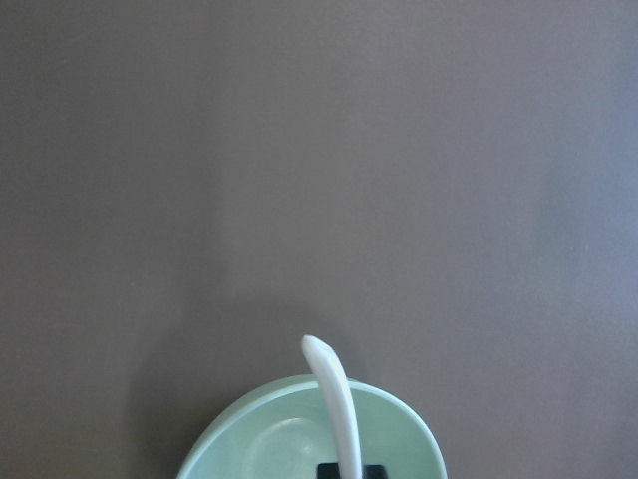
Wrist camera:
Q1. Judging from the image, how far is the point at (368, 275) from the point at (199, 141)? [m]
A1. 0.118

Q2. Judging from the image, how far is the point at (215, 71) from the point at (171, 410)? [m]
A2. 0.177

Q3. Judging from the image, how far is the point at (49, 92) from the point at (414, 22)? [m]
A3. 0.198

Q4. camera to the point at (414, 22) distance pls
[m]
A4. 0.268

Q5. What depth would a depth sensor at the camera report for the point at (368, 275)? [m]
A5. 0.267

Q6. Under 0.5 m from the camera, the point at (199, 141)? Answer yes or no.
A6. Yes.

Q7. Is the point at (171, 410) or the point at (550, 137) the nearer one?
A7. point at (171, 410)

